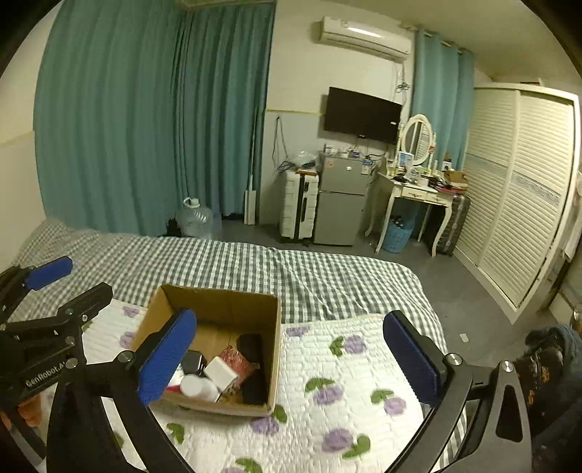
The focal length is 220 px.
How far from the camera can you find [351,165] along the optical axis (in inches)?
68.32

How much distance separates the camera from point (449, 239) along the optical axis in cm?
197.5

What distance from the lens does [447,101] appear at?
1591mm

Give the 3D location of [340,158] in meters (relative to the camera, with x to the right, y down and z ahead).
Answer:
(0.404, -0.697, 1.706)

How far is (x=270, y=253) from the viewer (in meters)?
0.608

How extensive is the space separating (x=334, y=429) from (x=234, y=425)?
0.523ft

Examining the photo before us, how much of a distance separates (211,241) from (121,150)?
123.7cm

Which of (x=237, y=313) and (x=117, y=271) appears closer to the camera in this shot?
(x=237, y=313)

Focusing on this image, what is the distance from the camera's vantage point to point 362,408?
10.75 inches

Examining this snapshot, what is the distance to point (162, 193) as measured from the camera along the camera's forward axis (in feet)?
6.172

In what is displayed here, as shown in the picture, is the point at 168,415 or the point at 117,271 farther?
the point at 117,271

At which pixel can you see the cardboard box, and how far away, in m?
(222,298), 0.370 m

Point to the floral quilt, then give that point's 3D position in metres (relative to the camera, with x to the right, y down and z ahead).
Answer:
(364, 382), at (0.128, 0.241, 0.324)

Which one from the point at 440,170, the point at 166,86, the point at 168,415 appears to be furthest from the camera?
the point at 440,170

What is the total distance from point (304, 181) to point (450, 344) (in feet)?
5.358

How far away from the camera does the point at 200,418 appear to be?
0.268 meters

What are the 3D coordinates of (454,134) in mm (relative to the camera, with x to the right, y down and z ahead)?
(1810, -1212, 1765)

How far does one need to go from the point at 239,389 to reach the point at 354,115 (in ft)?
7.125

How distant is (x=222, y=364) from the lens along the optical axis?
1.050ft
